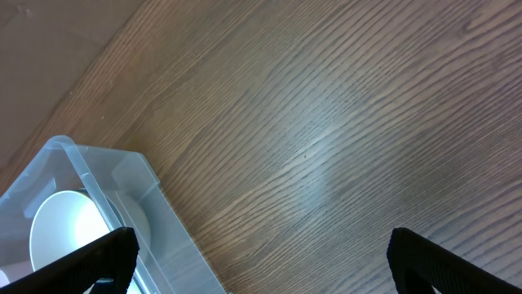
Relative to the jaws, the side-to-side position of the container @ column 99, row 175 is 20.4 cm to the left.
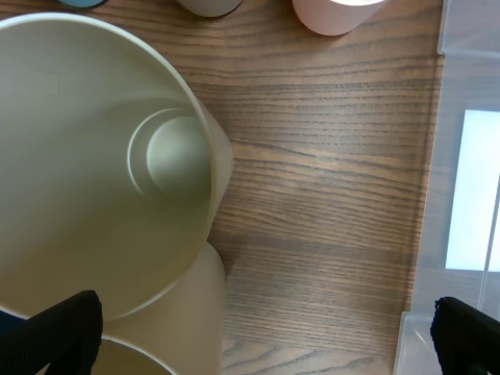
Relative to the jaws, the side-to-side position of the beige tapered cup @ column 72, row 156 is 10.1 cm to the left.
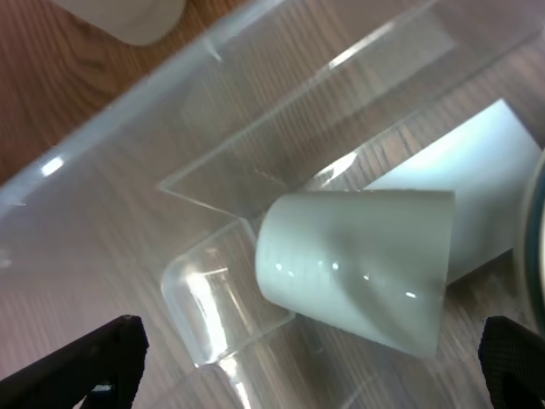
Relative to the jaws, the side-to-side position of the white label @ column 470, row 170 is 9.2 cm to the right.
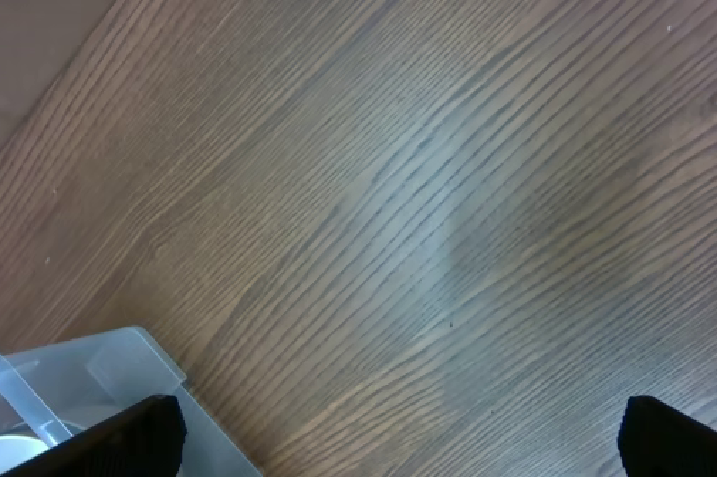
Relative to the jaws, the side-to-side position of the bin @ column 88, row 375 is 23.0 cm to the left.
